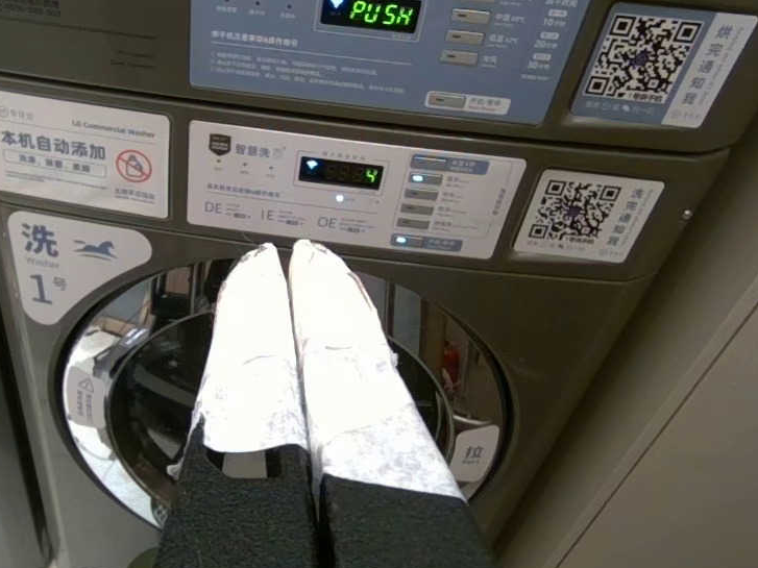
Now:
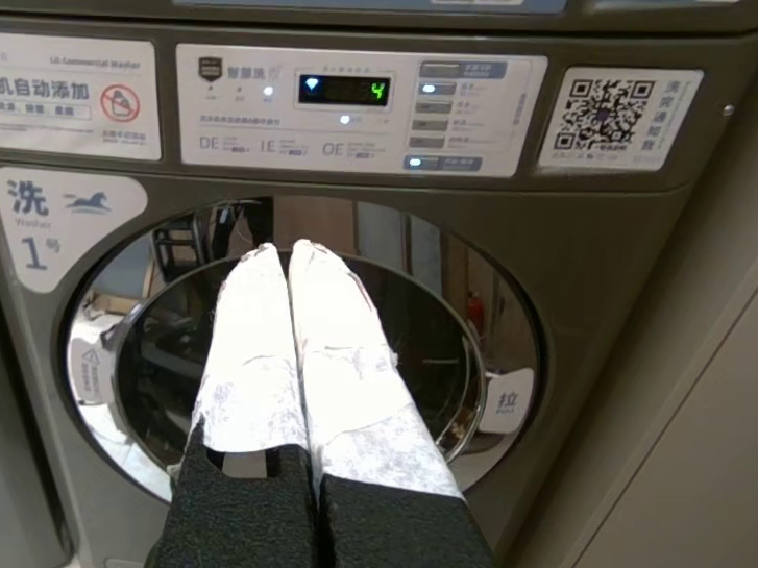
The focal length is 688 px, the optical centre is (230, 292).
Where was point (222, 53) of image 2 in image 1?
[232, 132]
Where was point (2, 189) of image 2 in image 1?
[16, 230]
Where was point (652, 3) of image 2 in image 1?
[622, 122]
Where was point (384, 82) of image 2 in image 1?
[377, 169]
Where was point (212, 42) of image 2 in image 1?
[223, 121]
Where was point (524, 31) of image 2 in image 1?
[507, 137]
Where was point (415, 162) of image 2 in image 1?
[401, 239]
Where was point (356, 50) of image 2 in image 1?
[354, 140]
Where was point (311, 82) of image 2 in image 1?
[311, 164]
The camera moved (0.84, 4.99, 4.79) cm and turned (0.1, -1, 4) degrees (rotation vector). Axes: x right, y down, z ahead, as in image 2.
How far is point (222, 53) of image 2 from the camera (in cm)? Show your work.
Same point in image 1: (232, 132)
Lens distortion: small
Without the rotation = (232, 132) rotated by (-0.1, 1, -4) degrees = (233, 133)
Parallax in y = 133 − 53 = 80 px
Pixels from centre = 133 − 292 = -159 px
Depth = (focal length × move down − pixels from centre × move ahead) / parallax = (688 × 4.99 − (-159) × 4.79) / 80 = (3433.12 − (-761.61)) / 80 = 4194.73 / 80 = 52.4 cm
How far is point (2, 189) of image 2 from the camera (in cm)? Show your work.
Same point in image 1: (16, 230)
Lens distortion: small
Without the rotation = (16, 230) rotated by (-0.1, 1, -4) degrees = (25, 246)
Parallax in y = 246 − 189 = 57 px
Pixels from centre = 246 − 292 = -46 px
Depth = (focal length × move down − pixels from centre × move ahead) / parallax = (688 × 4.99 − (-46) × 4.79) / 57 = (3433.12 − (-220.34)) / 57 = 3653.46 / 57 = 64.1 cm
